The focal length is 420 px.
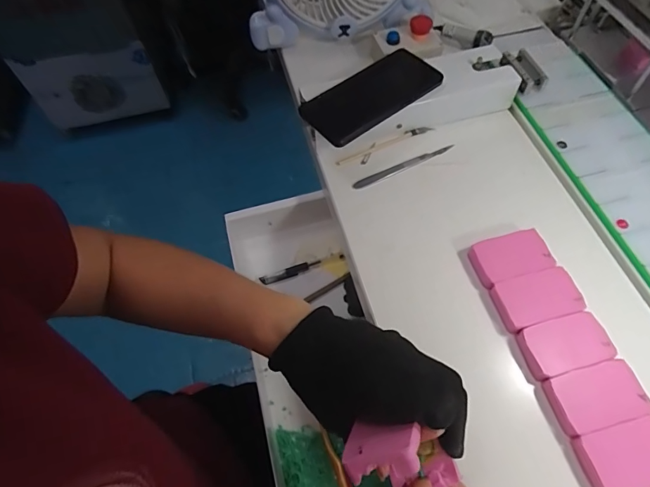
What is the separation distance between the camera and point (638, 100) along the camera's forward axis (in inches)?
21.50

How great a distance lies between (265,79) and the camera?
1.555 m

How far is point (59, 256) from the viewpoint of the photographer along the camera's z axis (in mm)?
283

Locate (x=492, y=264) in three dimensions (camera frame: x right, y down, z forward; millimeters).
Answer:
(162, 21, 406)

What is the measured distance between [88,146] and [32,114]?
0.648ft

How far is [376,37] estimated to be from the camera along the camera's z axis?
1.884 ft

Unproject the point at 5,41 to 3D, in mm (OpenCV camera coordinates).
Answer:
(-968, -612, 1269)

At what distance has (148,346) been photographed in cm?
108.7

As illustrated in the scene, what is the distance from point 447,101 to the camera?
0.502 meters

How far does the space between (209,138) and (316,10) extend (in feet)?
3.501

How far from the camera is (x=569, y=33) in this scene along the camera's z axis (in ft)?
1.963

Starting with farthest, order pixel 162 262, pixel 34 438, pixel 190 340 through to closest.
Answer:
pixel 190 340, pixel 162 262, pixel 34 438

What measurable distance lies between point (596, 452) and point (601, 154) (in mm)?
323

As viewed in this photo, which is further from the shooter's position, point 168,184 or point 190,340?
point 168,184

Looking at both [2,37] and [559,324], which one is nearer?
[559,324]

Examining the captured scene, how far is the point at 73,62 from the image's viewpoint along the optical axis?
1355 millimetres

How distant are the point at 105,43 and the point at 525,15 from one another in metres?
1.249

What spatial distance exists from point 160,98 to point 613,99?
4.613 feet

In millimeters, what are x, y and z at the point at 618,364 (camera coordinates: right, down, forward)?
(248, 102, 354)

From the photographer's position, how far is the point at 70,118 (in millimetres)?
1500

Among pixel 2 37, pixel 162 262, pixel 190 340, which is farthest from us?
pixel 2 37

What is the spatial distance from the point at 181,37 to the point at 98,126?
0.472 meters

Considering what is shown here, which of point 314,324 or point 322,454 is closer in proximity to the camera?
point 314,324
